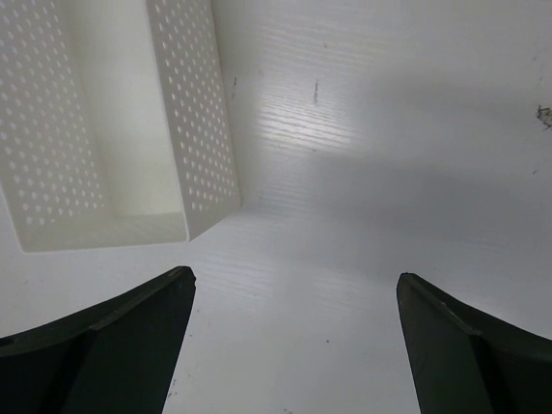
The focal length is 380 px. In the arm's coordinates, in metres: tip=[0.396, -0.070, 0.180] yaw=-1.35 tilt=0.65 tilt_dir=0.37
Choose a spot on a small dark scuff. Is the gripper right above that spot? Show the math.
Small dark scuff: at (547, 116)
Spot straight below the gripper: (325, 207)
Gap right in the image: about 0.160 m
Gap up in the image: about 0.072 m
Image right, in the arm's axes = (cos(yaw), sin(yaw)) = (cos(-1.35), sin(-1.35)) = (0.219, -0.976)
Image up, in the arm's axes = (-sin(yaw), cos(yaw)) = (0.976, 0.219)
Move = gap right * image right + gap up * image up = 0.160 * (0.219, -0.976) + 0.072 * (0.976, 0.219) = (0.105, -0.140) m
Target = tip + move = (0.396, -0.070) + (0.105, -0.140) = (0.501, -0.210) m
Distance to move = sqrt(0.105^2 + (-0.140)^2) = 0.175 m
Lined up (within 0.02 m)? 0.175 >= 0.02, so no
